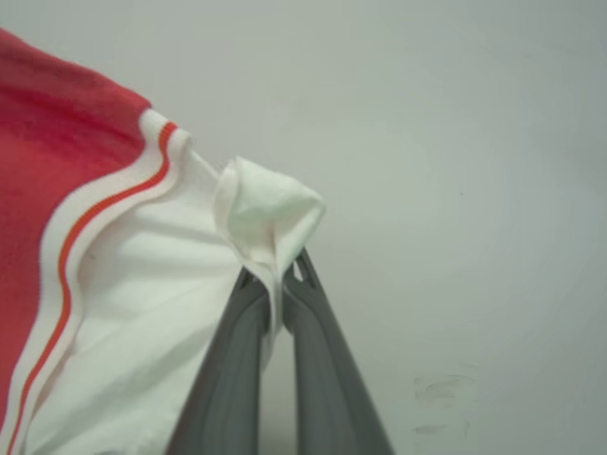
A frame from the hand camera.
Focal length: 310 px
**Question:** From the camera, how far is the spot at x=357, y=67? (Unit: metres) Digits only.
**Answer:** 0.315

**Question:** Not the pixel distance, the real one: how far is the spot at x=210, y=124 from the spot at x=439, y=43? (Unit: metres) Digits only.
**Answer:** 0.244

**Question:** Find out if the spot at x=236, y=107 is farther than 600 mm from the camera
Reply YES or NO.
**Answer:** NO

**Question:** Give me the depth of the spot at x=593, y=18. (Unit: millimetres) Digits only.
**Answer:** 314

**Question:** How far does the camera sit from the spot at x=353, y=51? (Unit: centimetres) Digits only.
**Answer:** 31.4

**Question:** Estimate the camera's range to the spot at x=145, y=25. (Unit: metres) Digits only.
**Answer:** 0.299

